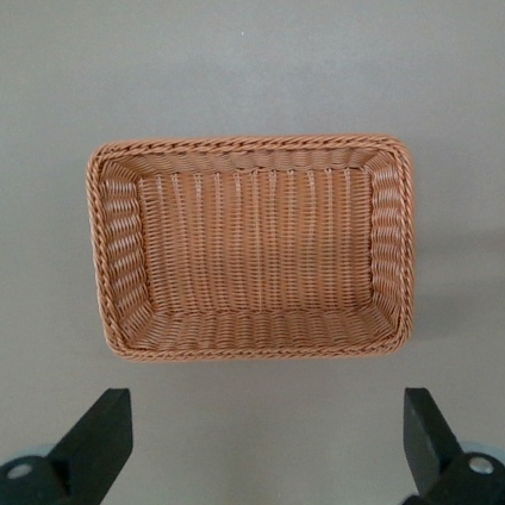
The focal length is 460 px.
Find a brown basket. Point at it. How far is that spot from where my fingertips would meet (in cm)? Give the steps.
Where the fingertips would meet: pixel (268, 398), depth: about 16.4 cm
Brown basket: pixel (242, 248), depth: about 54.9 cm
Ahead = object depth - fingertip depth = 54.9 - 16.4 = 38.5 cm
Right of the fingertips: about -5.6 cm
Down from the fingertips: about -3.4 cm
Distance = sqrt(ahead^2 + right^2 + down^2) = sqrt(38.5^2 + (-5.6)^2 + (-3.4)^2) = 39.1 cm
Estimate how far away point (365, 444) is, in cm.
58.9
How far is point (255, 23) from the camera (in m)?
0.509
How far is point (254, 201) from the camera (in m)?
0.539
